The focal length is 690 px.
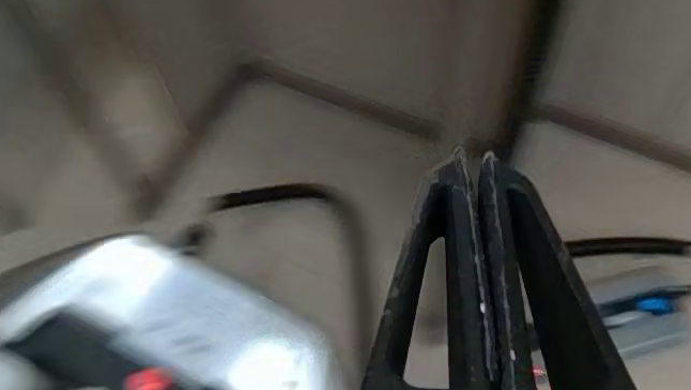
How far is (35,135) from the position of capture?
4.053ft

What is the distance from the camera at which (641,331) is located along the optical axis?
96.7 cm

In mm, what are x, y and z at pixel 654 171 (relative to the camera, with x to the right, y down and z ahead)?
(522, -40, 1111)

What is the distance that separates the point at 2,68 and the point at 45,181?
0.961 feet

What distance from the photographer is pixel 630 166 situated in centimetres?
112.8

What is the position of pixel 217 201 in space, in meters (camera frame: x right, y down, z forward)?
(-0.198, 0.010, 1.130)

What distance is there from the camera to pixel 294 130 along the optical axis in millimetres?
1171

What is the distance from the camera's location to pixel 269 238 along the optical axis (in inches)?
43.06

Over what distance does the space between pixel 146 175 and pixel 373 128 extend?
14.87 inches

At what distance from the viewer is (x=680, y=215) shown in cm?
106.2

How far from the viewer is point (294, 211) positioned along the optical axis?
110.1 centimetres

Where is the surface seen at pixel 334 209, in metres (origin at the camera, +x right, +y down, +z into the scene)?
(-0.012, 0.021, 1.092)

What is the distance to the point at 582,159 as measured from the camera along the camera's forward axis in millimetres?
1142

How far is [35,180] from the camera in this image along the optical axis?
1184mm

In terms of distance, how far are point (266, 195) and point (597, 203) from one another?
1.758 feet
